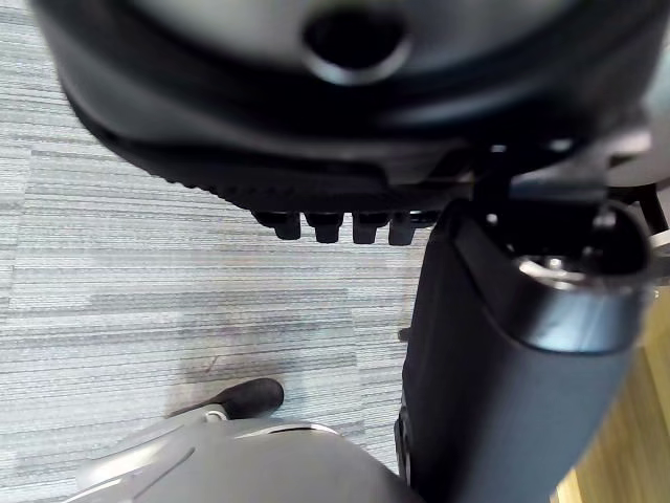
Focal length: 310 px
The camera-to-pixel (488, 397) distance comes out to 0.045 metres.
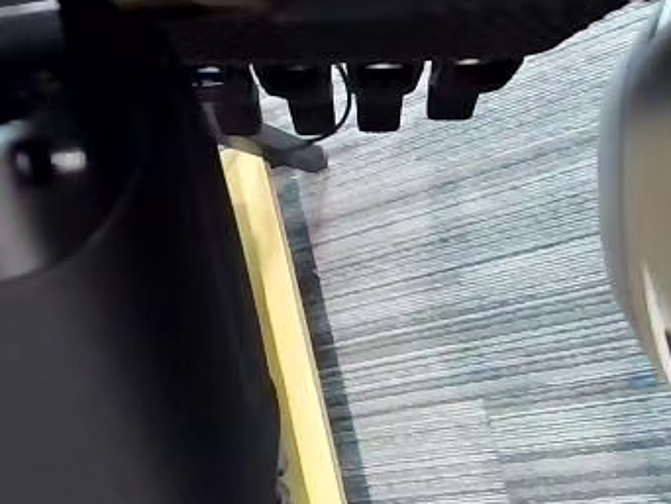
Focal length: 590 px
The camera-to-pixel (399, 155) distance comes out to 0.612 metres.
